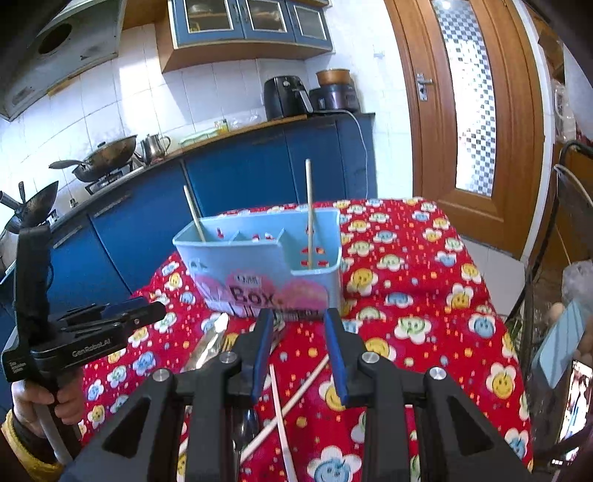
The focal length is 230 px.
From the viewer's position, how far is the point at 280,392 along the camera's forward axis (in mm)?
182

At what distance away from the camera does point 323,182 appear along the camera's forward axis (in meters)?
1.172

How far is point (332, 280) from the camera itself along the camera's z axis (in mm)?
220

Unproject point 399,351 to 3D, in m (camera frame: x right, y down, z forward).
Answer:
(0.099, 0.091, 0.191)

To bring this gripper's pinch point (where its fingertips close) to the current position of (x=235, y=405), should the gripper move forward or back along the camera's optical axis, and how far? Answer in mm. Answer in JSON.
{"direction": "back", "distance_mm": 64}

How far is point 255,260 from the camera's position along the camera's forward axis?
215 mm

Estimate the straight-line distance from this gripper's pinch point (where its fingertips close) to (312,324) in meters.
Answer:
0.123

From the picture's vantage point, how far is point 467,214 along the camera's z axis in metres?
1.111

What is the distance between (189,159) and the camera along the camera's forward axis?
677 mm

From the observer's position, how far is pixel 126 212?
583 millimetres

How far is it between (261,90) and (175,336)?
1.542 m

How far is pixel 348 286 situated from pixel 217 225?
18.8 centimetres

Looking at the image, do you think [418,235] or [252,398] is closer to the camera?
[252,398]

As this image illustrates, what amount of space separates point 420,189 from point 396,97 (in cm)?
63.7

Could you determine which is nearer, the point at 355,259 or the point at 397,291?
the point at 397,291

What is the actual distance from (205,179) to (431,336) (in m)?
0.812

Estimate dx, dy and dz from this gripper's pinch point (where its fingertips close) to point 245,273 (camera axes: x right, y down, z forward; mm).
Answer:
(-54, -21, 99)

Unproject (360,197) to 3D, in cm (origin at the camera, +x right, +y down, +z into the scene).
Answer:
(42.3, -40.8, 145.5)

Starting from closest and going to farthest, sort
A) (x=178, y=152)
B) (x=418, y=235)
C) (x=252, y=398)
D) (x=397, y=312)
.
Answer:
(x=252, y=398), (x=397, y=312), (x=418, y=235), (x=178, y=152)

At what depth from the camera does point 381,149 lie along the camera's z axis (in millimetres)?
1368

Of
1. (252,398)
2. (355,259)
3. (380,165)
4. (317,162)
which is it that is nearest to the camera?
(252,398)

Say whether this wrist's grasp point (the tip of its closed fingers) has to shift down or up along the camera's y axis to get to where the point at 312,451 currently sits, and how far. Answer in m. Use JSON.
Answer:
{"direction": "down", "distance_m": 0.116}

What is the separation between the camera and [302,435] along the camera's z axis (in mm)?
145

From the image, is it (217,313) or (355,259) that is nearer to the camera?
(217,313)

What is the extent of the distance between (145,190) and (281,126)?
61.9 centimetres

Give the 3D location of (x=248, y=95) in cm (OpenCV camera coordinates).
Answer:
(-31.1, -104.3, 116.8)

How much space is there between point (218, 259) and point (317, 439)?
195mm
